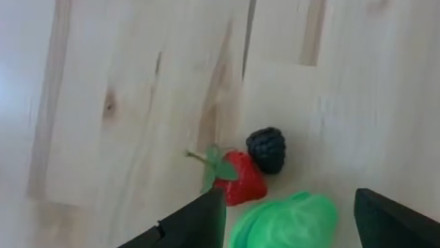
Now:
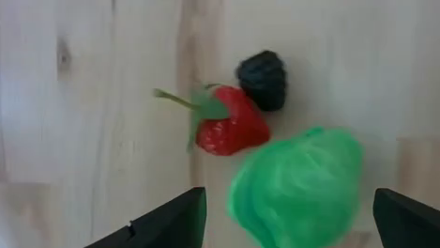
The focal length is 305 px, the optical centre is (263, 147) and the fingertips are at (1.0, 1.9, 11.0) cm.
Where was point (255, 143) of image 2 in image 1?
[254, 198]
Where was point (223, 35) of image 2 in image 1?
[240, 108]
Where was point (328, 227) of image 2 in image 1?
out of view
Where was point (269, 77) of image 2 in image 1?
[271, 150]
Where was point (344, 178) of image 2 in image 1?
[319, 239]
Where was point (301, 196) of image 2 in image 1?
out of view
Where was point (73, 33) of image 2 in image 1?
[120, 87]
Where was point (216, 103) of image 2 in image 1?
[228, 166]
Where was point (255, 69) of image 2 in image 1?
[261, 143]
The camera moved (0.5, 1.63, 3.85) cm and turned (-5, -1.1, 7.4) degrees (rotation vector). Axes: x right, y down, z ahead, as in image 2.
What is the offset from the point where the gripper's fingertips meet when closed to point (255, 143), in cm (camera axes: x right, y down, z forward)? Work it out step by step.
Match in image 1: (254, 198)
Lens distortion: small
Without the rotation = (254, 198) rotated by (5, 1.1, -7.4) degrees = (265, 171)
Disparity in y = 171 - 143 = 28 px
Pixels from centre = 171 - 147 = 24 px
Depth = (focal length * move down - pixels from centre * move ahead) / disparity = (305 * 1.63 - 24 * 3.85) / 28 = (497.15 - 92.4) / 28 = 404.75 / 28 = 14.5 cm
Right of the camera = (x - centre x) * depth / focal length = (255 - 263) * 14.5 / 305 = -0.4 cm
Down from the camera = (y - centre y) * depth / focal length = (143 - 147) * 14.5 / 305 = -0.2 cm
From the fingertips = (right, down, depth) - fingertips = (-0.4, -0.2, 14.5) - (1.0, 1.9, 11.0) = (-1.4, -2.1, 3.5) cm
If I closed now, would that point be between the fingertips? no
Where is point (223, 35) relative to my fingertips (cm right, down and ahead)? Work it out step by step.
Match in image 1: (240, 108)
Lens distortion: small
Without the rotation = (240, 108) rotated by (5, 1.1, -7.4) degrees = (239, 84)
Disparity in y = 84 - 35 = 49 px
Pixels from centre = 84 - 147 = -63 px
Depth = (focal length * move down - pixels from centre * move ahead) / disparity = (305 * 1.63 - (-63) * 3.85) / 49 = (497.15 - (-242.55)) / 49 = 739.7 / 49 = 15.1 cm
Right of the camera = (x - centre x) * depth / focal length = (223 - 263) * 15.1 / 305 = -2.0 cm
Down from the camera = (y - centre y) * depth / focal length = (35 - 147) * 15.1 / 305 = -5.5 cm
From the fingertips = (right, down, depth) - fingertips = (-2.0, -5.5, 15.1) - (1.0, 1.9, 11.0) = (-3.0, -7.4, 4.1) cm
If I closed now, would that point be between the fingertips? no
